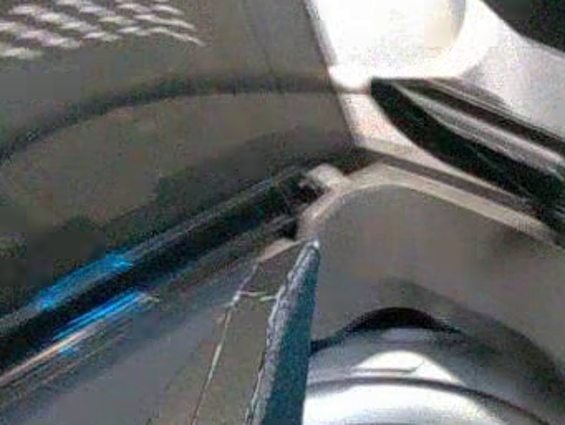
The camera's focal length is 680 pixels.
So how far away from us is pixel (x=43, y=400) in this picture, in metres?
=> approx. 0.360 metres
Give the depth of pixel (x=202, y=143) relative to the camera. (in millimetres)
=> approx. 392 millimetres
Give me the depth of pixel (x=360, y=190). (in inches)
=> approx. 15.6 inches
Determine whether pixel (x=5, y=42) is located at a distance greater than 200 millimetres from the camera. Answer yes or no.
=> yes
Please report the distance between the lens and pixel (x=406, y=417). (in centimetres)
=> approx. 45.2 centimetres
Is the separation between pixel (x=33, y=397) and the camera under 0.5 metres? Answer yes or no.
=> yes
